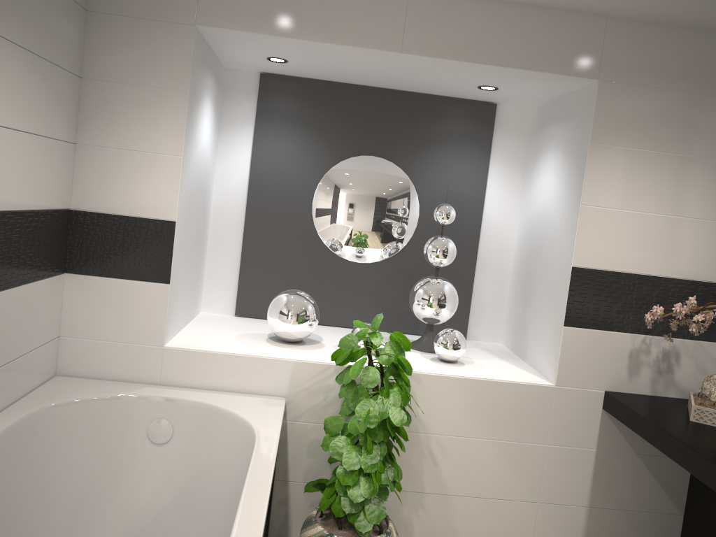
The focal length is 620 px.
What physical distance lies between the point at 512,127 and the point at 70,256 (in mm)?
2452

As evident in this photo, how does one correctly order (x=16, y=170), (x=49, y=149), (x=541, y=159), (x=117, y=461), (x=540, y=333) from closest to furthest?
(x=16, y=170)
(x=49, y=149)
(x=117, y=461)
(x=540, y=333)
(x=541, y=159)

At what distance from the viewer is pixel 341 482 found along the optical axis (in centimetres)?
245

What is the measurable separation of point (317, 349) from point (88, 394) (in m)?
1.03

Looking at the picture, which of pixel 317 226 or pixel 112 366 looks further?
pixel 317 226

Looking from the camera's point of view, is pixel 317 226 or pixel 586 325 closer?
pixel 586 325

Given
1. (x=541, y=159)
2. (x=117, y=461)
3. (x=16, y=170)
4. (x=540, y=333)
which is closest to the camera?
(x=16, y=170)

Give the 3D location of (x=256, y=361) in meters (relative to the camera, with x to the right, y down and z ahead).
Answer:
(-0.45, 0.51, 2.77)

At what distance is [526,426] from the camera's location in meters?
2.87

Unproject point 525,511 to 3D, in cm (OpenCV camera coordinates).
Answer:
(78, 123, 290)

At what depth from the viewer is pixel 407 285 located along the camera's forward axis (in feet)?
11.9

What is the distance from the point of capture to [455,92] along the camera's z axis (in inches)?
135

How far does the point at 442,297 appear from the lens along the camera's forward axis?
10.5ft

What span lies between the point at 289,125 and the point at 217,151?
17.1 inches

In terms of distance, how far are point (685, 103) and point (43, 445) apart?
304 cm

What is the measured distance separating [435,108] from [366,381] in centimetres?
178

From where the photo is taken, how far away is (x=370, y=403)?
8.05 ft

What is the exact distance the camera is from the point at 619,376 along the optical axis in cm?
288

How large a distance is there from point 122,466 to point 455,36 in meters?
2.31

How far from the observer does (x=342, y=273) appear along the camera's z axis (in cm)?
359

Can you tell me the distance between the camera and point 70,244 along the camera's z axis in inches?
105

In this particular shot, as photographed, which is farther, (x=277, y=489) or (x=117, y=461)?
(x=277, y=489)

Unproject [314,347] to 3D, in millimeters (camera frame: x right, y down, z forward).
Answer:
(-214, 489, 3041)
